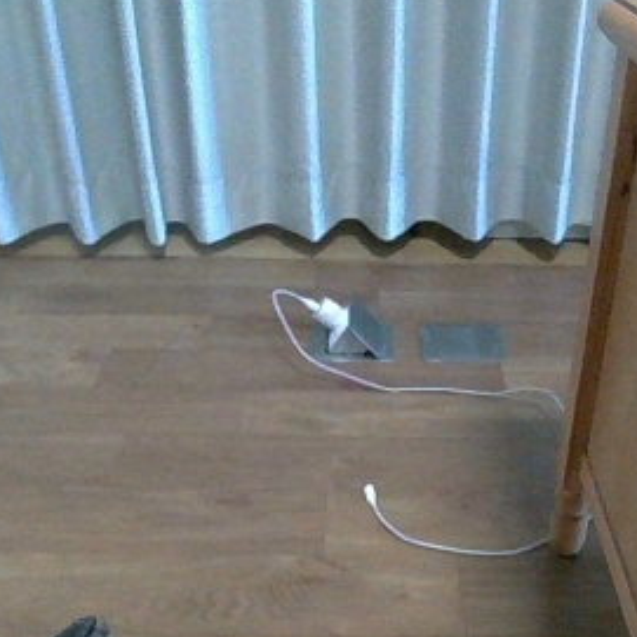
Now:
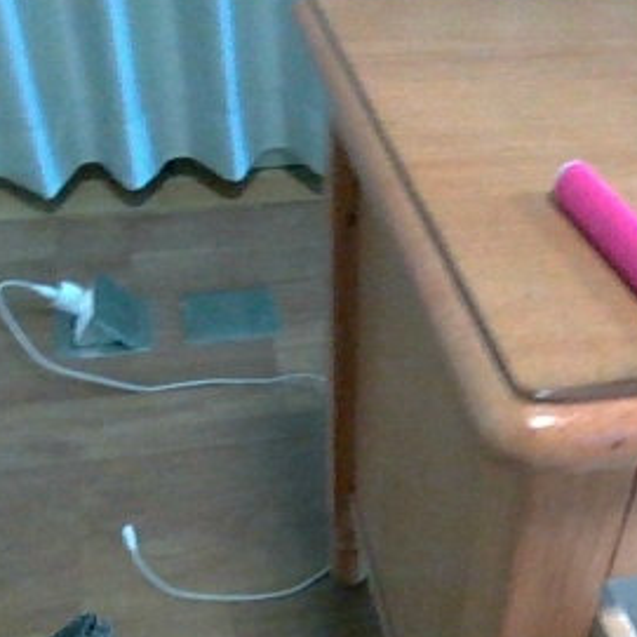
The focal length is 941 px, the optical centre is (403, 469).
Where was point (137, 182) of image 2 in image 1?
[390, 234]
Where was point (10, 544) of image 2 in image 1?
[268, 488]
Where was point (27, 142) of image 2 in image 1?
[304, 191]
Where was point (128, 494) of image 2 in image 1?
[369, 464]
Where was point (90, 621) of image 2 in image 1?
on the gripper
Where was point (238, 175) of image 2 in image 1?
[477, 235]
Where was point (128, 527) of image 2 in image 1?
[369, 487]
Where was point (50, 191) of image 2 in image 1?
[315, 235]
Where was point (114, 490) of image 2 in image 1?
[357, 459]
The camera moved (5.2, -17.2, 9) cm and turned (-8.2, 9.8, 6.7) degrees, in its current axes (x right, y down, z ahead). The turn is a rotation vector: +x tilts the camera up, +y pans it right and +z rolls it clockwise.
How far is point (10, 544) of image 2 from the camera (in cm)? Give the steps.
In image 1: (268, 488)
Lens distortion: small
With the camera's turn undone = (268, 488) rotated by (8.2, -9.8, -6.7) degrees = (92, 377)
Shift in y = 377 - 544 = -167 px
Pixels from centre = 377 - 469 = -92 px
Depth = (focal length × move down - pixels from centre × move ahead) / shift = (941 × (-17.2) - (-92) × 9) / (-167) = (-16185.2 - (-828)) / (-167) = -15357.2 / (-167) = 92.0 cm
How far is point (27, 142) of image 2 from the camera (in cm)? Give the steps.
In image 1: (304, 191)
Lens distortion: small
With the camera's turn undone = (304, 191) rotated by (8.2, -9.8, -6.7) degrees = (83, 48)
Shift in y = 48 - 142 = -94 px
Pixels from centre = 48 - 469 = -421 px
Depth = (focal length × move down - pixels from centre × move ahead) / shift = (941 × (-17.2) - (-421) × 9) / (-94) = (-16185.2 - (-3789)) / (-94) = -12396.2 / (-94) = 131.9 cm
